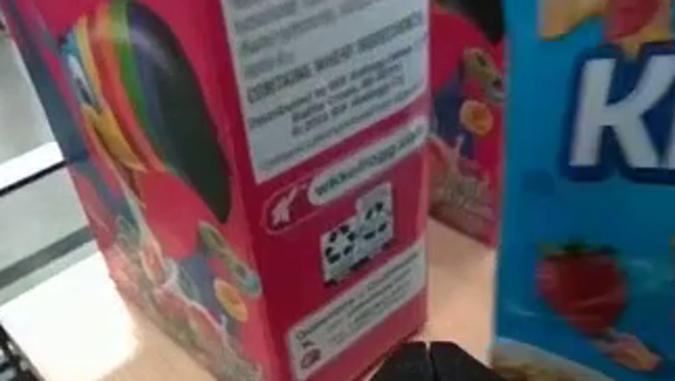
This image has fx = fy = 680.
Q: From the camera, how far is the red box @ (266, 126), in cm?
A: Estimated at 9.2 cm.
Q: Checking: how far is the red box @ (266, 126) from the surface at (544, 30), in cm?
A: About 3.7 cm.
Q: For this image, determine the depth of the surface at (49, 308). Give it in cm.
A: 17.4 cm or so.
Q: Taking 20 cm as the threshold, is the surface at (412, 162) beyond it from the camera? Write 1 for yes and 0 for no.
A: 0
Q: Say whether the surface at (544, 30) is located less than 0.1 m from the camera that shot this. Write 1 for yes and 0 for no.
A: 1
